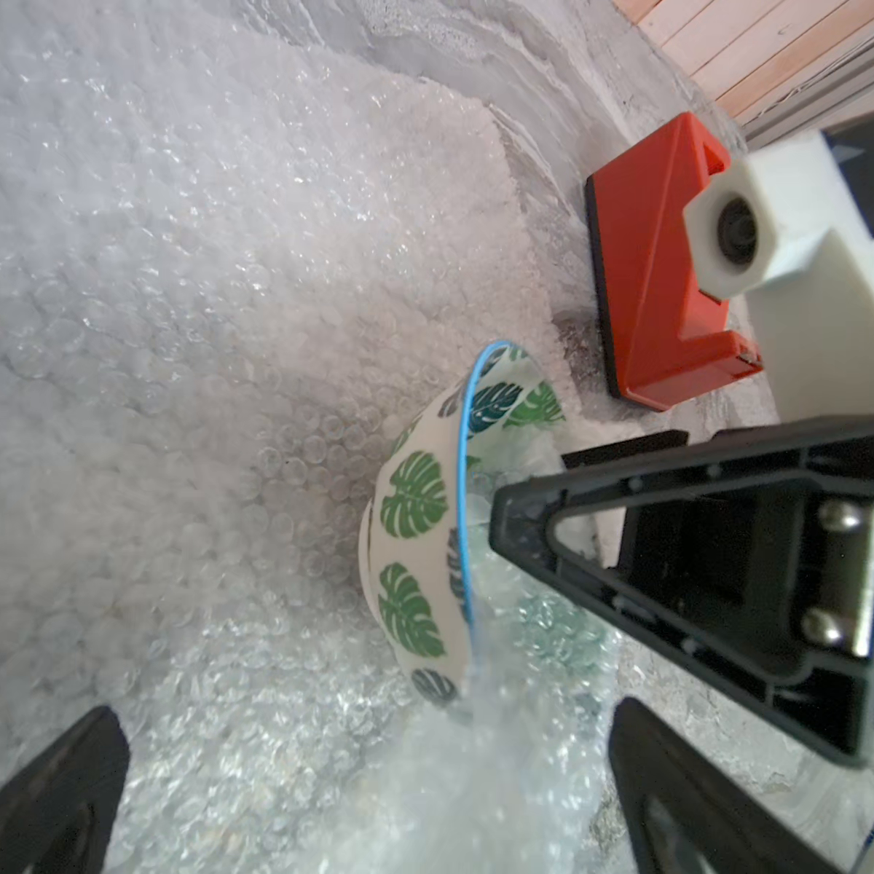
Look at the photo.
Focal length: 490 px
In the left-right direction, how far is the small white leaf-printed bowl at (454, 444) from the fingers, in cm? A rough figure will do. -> I'd say 2 cm right.
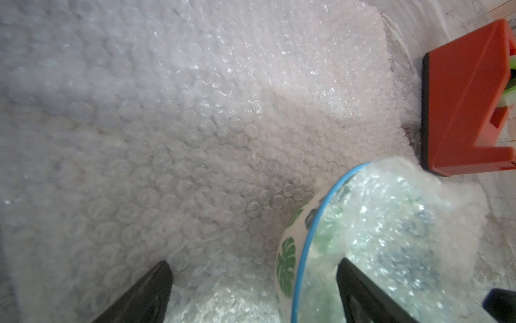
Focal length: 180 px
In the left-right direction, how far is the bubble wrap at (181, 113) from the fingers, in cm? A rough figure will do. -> I'd say 4 cm left.
